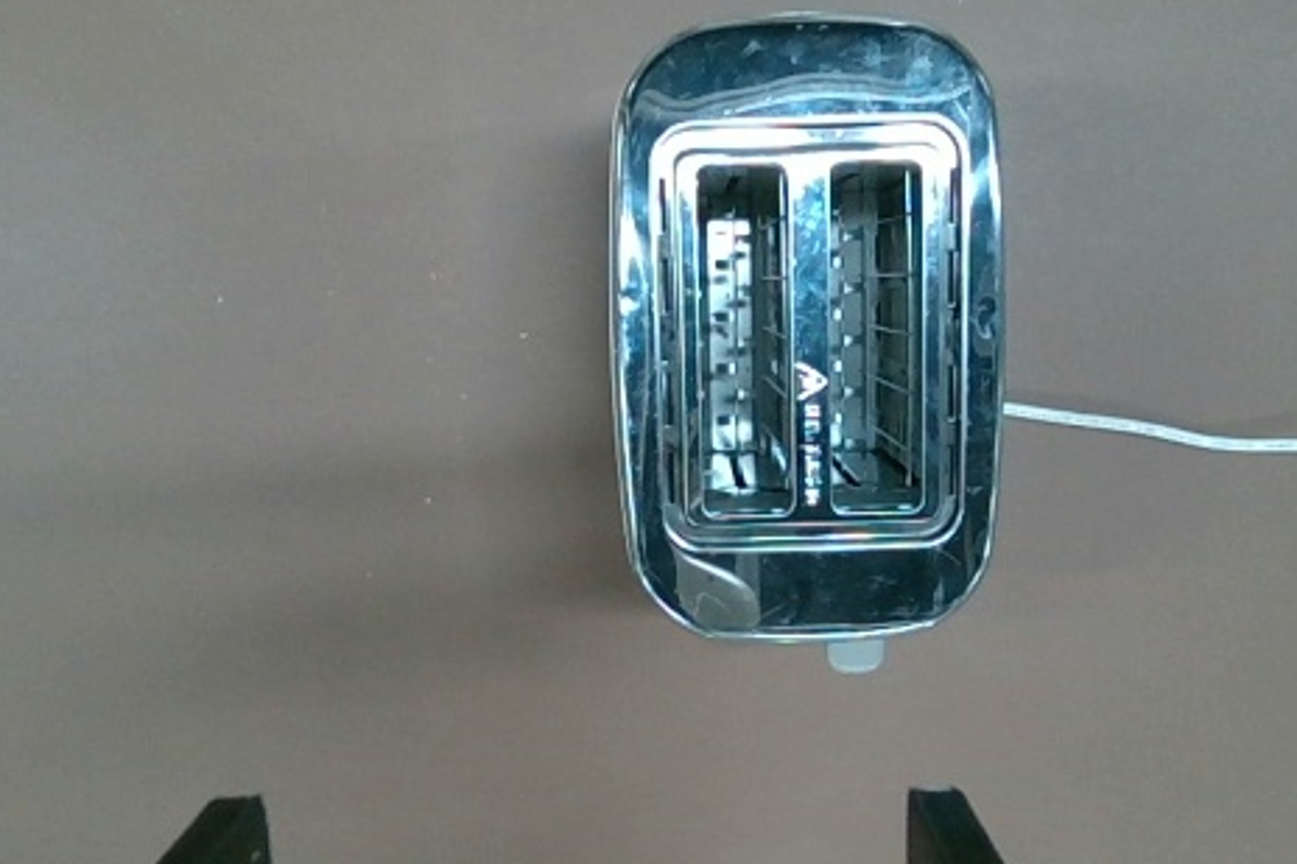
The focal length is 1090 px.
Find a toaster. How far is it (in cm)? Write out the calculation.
Position in the image: (806, 317)
Opposite edges: (807, 18), (807, 638)
Size in the image = 638 − 18 = 620 px
True size ≈ 24.8 cm
Depth = focal length × true size ÷ size in the image = 1090 × 24.8 ÷ 620 = 43.6 cm
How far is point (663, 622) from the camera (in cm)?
63.4
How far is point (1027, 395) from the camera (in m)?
0.612
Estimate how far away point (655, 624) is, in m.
0.633
